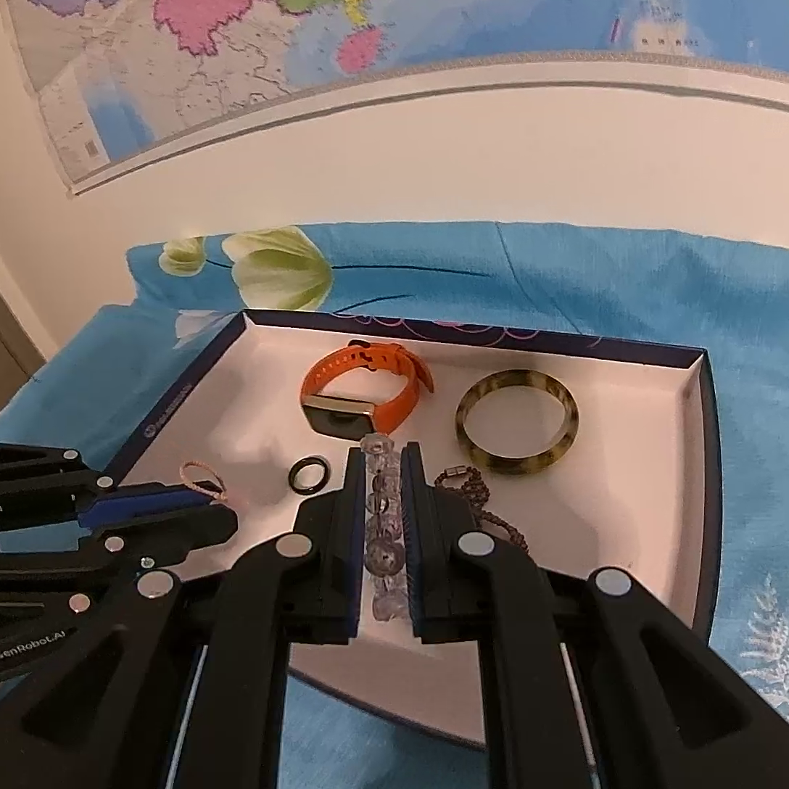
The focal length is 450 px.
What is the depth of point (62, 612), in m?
0.087
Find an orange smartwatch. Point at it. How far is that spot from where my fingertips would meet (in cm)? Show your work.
Where the fingertips would meet: pixel (383, 473), depth ≈ 12.9 cm
Orange smartwatch: pixel (334, 417), depth ≈ 22.5 cm
Forward = object depth - fingertip depth = 22.5 - 12.9 = 9.6 cm
Right of the fingertips ≈ -2.4 cm
Down from the fingertips ≈ -0.3 cm
Straight-line distance = √(forward² + right² + down²) = √(9.6² + (-2.4)² + (-0.3)²) = 9.9 cm
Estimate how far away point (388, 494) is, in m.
0.118
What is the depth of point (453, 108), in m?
0.248
